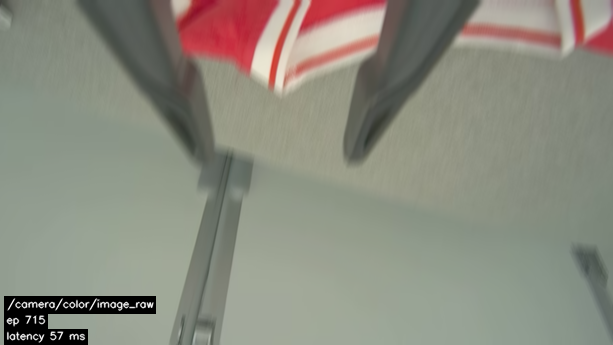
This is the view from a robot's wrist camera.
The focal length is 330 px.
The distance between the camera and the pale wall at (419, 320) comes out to 611 millimetres.
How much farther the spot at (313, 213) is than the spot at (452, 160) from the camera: 337 millimetres.
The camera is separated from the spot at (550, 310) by 750 millimetres.
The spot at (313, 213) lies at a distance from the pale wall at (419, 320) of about 278 millimetres.
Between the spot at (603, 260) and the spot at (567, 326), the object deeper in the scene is the spot at (603, 260).
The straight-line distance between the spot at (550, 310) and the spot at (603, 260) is 278 millimetres.
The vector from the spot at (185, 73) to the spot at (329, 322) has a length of 543 millimetres.
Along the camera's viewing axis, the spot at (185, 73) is 80 millimetres out.
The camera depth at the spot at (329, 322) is 544 millimetres.
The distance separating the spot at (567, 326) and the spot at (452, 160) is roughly 715 millimetres.
